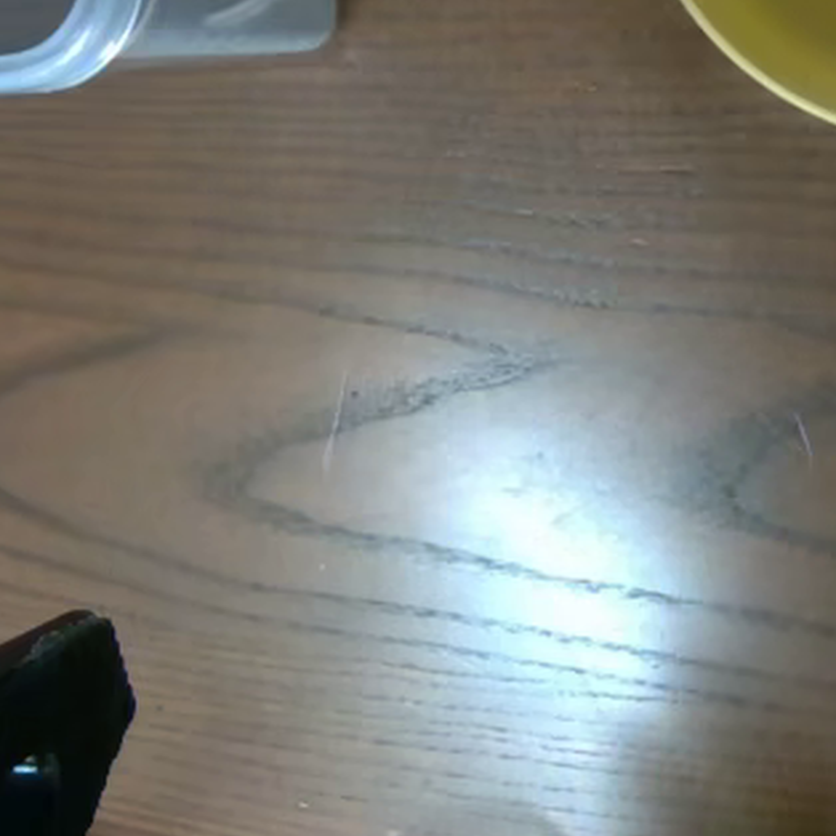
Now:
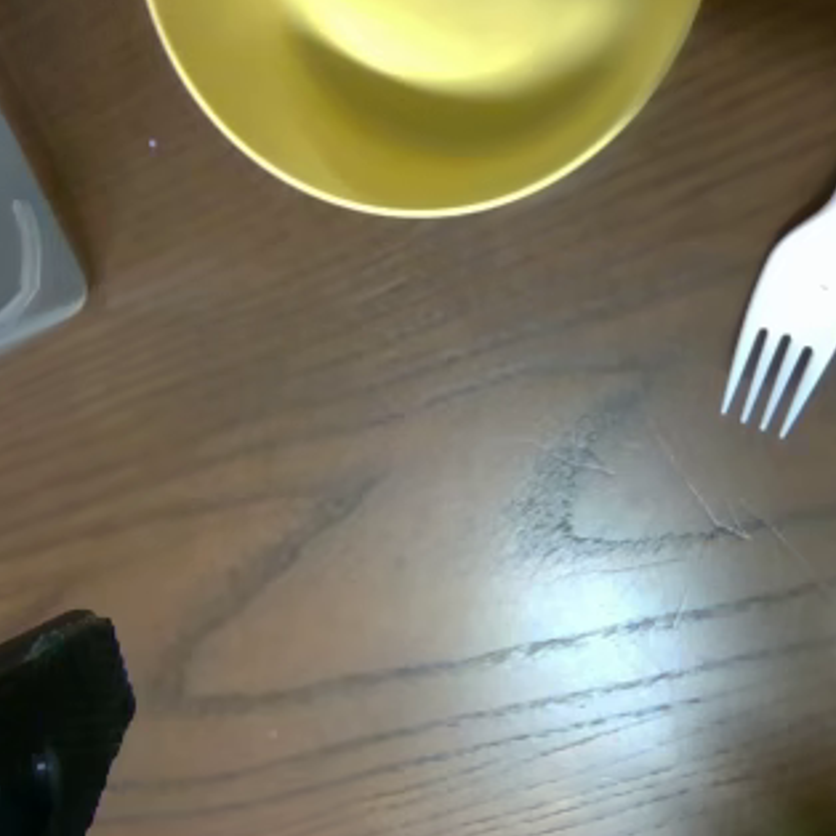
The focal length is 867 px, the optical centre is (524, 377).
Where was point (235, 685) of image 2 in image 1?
[304, 505]
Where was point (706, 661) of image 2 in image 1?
[804, 676]
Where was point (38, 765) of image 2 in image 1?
on the gripper
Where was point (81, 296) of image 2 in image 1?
[321, 33]
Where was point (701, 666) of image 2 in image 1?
[796, 679]
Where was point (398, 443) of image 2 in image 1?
[597, 335]
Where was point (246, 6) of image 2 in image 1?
out of view
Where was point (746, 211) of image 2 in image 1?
out of view
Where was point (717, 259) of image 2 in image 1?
out of view
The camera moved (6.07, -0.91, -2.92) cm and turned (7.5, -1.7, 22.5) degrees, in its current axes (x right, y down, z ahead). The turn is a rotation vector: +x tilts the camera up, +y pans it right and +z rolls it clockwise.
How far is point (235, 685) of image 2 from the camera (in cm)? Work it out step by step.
Match in image 1: (304, 505)
Lens distortion: small
With the camera's turn undone = (304, 505) rotated by (-7.5, 1.7, -22.5) degrees = (413, 693)
Parallax in x = 413 - 235 = 178 px
Pixels from centre = 413 - 524 = -111 px
Depth = (focal length × move right - pixels from centre × move ahead) / parallax = (867 × 6.07 - (-111) × (-2.92)) / 178 = (5262.69 - 324.12) / 178 = 4938.57 / 178 = 27.7 cm
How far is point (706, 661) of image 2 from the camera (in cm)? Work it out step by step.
Match in image 1: (804, 676)
Lens distortion: small
With the camera's turn undone = (804, 676) rotated by (-7.5, 1.7, -22.5) degrees = (968, 665)
Parallax in x = 968 - 706 = 262 px
Pixels from centre = 968 - 524 = 444 px
Depth = (focal length × move right - pixels from centre × move ahead) / parallax = (867 × 6.07 - 444 × (-2.92)) / 262 = (5262.69 - (-1296.48)) / 262 = 6559.17 / 262 = 25.0 cm
